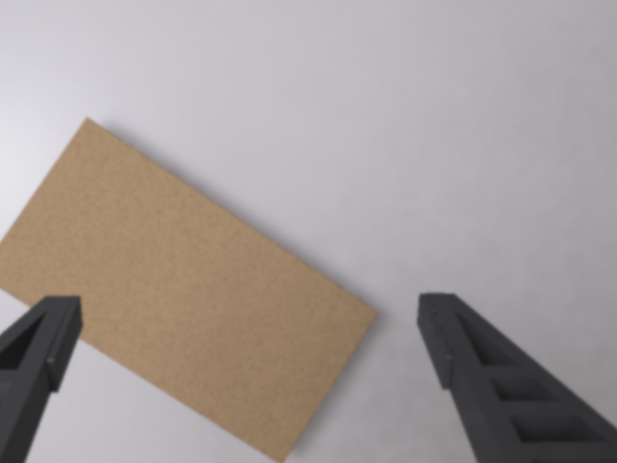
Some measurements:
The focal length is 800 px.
Range to the spot at pixel x=390, y=423?
=> roughly 459mm
The spot at pixel x=137, y=370 from the box at x=181, y=290, distance?
=> roughly 44mm
Identify whichever of the spot at pixel x=137, y=370 and the spot at pixel x=335, y=263 lies farther from the camera.
=> the spot at pixel x=335, y=263
Which of these is closer to the viewer: the spot at pixel x=422, y=266 or the box at x=181, y=290?
=> the box at x=181, y=290
Which sits further from the lens, the spot at pixel x=492, y=316 or the spot at pixel x=92, y=292?
=> the spot at pixel x=492, y=316
